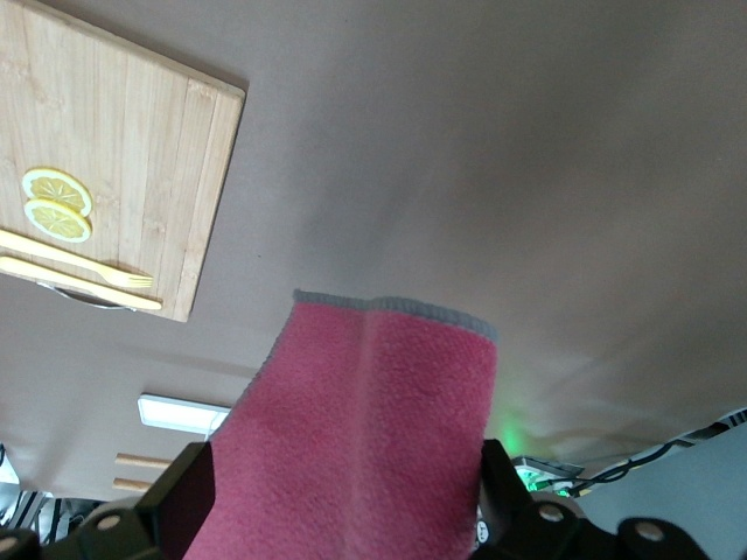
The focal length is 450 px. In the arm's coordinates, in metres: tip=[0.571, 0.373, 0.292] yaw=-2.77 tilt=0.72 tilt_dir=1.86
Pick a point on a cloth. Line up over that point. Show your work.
Cloth: pixel (361, 443)
Spot straight below the gripper: (383, 83)
Offset right in the image: about 0.006 m (measured in the arm's xy plane; from this camera angle, the point appears left of the landing spot)
Offset up in the image: about 0.018 m (measured in the arm's xy plane; from this camera angle, the point appears below the landing spot)
Image right, in the arm's axes = (cos(yaw), sin(yaw)) = (cos(-2.77), sin(-2.77)) = (-0.932, -0.363)
Image up, in the arm's axes = (-sin(yaw), cos(yaw)) = (0.363, -0.932)
Move = offset right * image right + offset up * image up = 0.006 * (-0.932, -0.363) + 0.018 * (0.363, -0.932) = (0.001, -0.019) m
Goal = tip + move = (0.571, 0.373) + (0.001, -0.019) = (0.572, 0.354) m
Length of the move = sqrt(0.001^2 + (-0.019)^2) = 0.019 m
Already lined up (within 0.02 m)? 0.019 < 0.02, so yes
